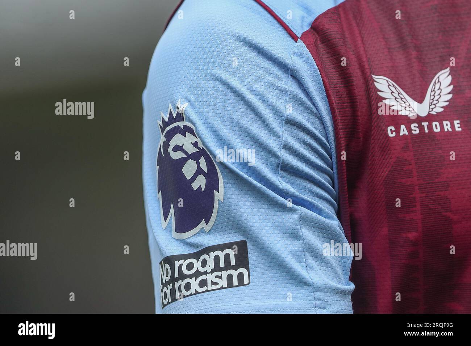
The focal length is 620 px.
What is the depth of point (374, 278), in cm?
39.8
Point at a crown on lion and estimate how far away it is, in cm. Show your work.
Location: (172, 116)
Edge pixels: (160, 127), (187, 102)
Size in the image = √((187 - 160)² + (127 - 102)²) = 37 px
Real size ≈ 2.3 cm
Depth = focal length × real size / size in the image = 620 × 2.3 / 37 = 38.5 cm
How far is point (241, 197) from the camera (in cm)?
36.5
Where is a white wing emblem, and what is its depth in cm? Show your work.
Location: (411, 105)
Edge pixels: (379, 95), (452, 95)
Size in the image = 452 - 379 = 73 px
Real size ≈ 4.7 cm
Depth = focal length × real size / size in the image = 620 × 4.7 / 73 = 39.9 cm
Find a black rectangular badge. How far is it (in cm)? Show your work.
Location: (203, 271)
Edge pixels: (160, 284), (247, 258)
Size in the image = √((247 - 160)² + (284 - 258)²) = 91 px
Real size ≈ 5.4 cm
Depth = focal length × real size / size in the image = 620 × 5.4 / 91 = 36.8 cm
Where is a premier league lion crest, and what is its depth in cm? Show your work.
Location: (186, 177)
Edge pixels: (176, 103), (194, 233)
Size in the image = √((194 - 176)² + (233 - 103)²) = 131 px
Real size ≈ 8.0 cm
Depth = focal length × real size / size in the image = 620 × 8.0 / 131 = 37.9 cm
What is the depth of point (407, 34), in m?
0.417
